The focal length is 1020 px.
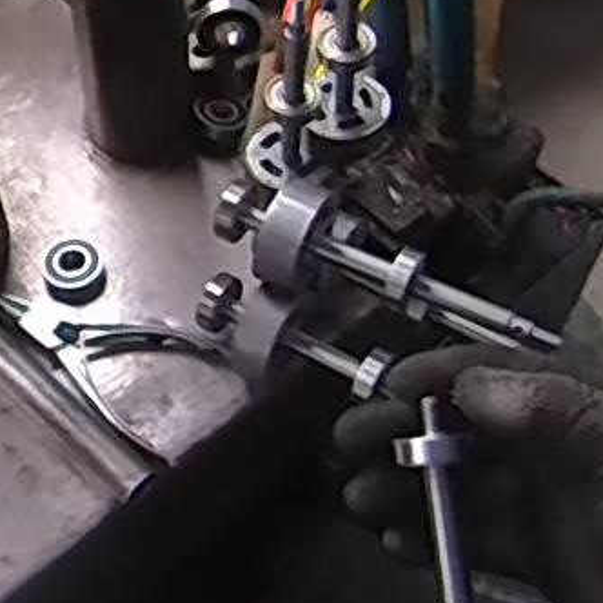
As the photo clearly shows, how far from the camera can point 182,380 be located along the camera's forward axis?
1.758 ft

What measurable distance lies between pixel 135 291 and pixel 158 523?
1.192ft

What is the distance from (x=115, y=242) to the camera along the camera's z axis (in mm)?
576

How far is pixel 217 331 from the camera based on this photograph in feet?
1.739

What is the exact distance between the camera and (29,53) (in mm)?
665

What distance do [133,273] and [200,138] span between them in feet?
0.342

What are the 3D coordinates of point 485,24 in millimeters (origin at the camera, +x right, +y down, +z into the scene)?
(223, -341, 1268)

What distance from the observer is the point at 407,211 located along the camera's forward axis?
711 millimetres

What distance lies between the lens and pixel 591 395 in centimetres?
35.6

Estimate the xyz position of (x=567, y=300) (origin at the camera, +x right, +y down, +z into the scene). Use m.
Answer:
(0.221, -0.003, 0.900)

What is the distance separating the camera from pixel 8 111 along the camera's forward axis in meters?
0.631

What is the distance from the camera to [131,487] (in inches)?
18.90

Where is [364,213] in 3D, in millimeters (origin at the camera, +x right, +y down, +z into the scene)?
(42, -61, 712)

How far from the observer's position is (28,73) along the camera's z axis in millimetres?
653

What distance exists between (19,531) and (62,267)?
0.470ft

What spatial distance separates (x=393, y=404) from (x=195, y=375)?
15.9 centimetres
